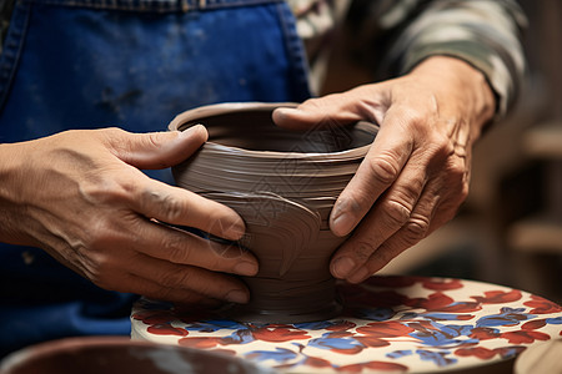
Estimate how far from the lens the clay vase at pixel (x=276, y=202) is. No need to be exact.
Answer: 732 mm.
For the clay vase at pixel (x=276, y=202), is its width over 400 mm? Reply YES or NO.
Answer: NO.
